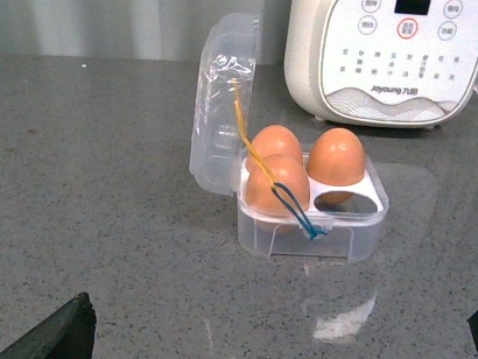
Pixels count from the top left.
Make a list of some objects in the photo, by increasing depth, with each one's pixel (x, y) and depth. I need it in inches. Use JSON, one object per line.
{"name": "brown egg", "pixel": [286, 170], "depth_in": 11.4}
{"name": "yellow and blue string", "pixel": [294, 206], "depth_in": 11.5}
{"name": "clear plastic egg container", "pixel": [351, 229], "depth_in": 11.6}
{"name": "brown egg", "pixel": [337, 157], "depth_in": 12.9}
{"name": "brown egg", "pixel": [276, 139], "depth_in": 13.0}

